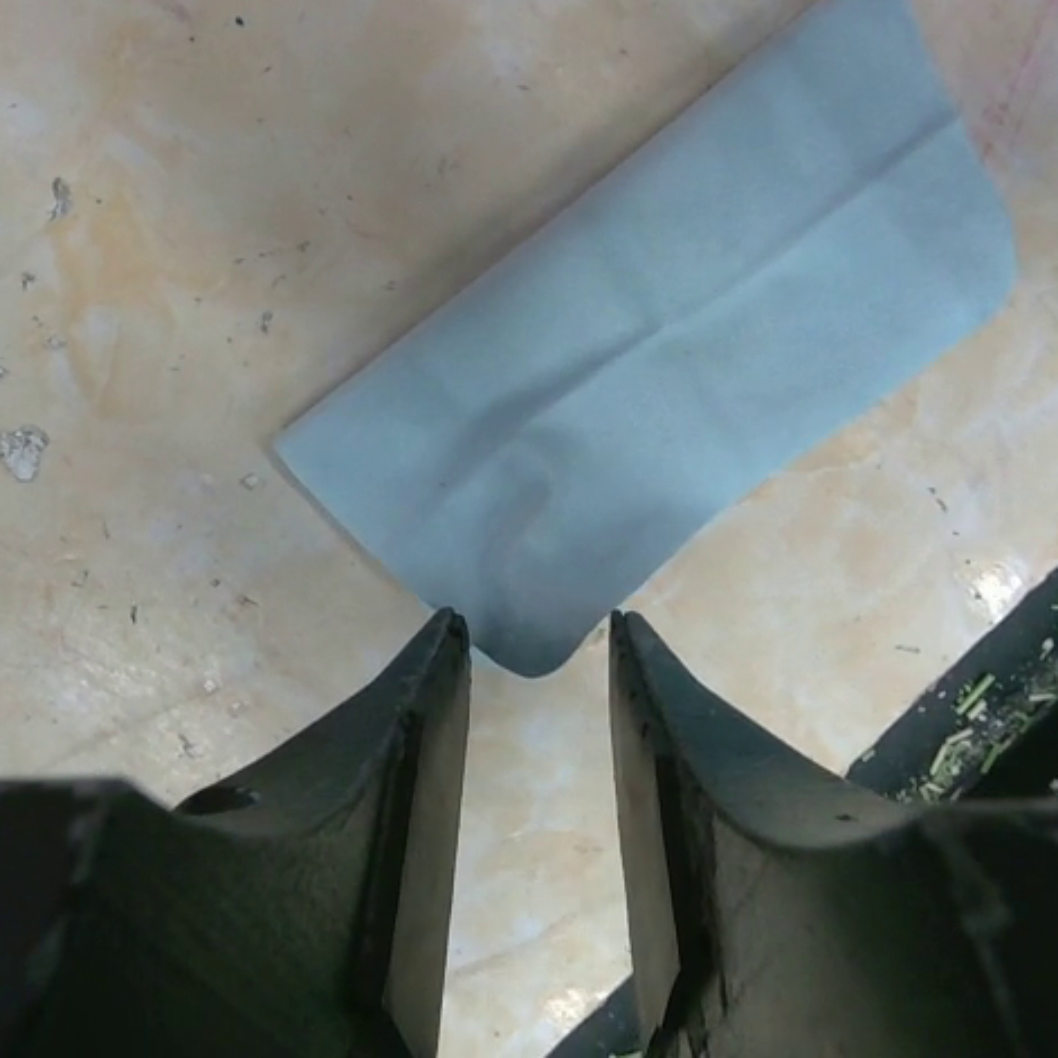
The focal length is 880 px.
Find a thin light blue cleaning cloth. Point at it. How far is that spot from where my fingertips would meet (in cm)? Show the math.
Where the fingertips would meet: at (542, 637), depth ≈ 14.9 cm
Thin light blue cleaning cloth: at (803, 241), depth ≈ 16.4 cm
Ahead = object depth − fingertip depth = 16.4 − 14.9 = 1.5 cm
Right of the fingertips ≈ 4.9 cm
Down from the fingertips ≈ -7.2 cm
Straight-line distance = √(ahead² + right² + down²) = √(1.5² + 4.9² + (-7.2)²) = 8.8 cm
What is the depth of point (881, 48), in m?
0.159
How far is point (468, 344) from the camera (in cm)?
15.8
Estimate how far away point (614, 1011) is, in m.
0.197
